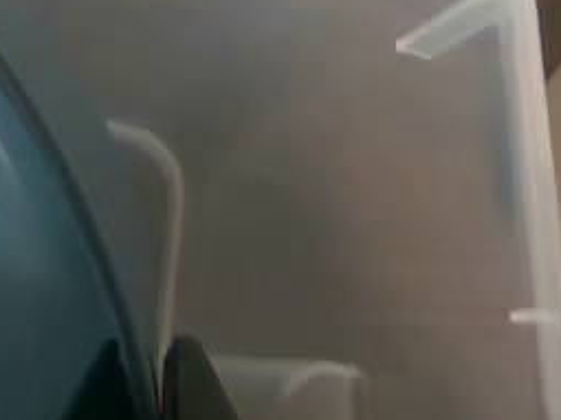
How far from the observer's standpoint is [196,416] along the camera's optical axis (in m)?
0.073

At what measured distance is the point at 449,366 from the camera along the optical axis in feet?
0.421

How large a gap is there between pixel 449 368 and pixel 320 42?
0.077 metres

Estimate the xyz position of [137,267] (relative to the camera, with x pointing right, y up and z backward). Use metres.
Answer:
(-0.044, -0.017, -0.217)

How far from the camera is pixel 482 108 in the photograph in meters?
0.129

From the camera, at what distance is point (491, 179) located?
0.125m

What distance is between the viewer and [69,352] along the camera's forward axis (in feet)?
0.433

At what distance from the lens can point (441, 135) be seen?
13.8 cm

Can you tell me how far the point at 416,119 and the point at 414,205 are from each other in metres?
0.017

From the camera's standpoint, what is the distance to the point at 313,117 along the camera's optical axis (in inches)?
6.87

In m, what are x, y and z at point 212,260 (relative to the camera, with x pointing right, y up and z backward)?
(-0.021, -0.015, -0.211)

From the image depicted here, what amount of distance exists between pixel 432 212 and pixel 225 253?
8.3cm

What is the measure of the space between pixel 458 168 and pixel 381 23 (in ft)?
0.124

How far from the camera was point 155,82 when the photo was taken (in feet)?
0.679

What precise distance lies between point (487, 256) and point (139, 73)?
0.118 metres

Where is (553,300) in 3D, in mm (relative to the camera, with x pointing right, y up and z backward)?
(39, -13, -115)

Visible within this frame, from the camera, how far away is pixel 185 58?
0.639ft
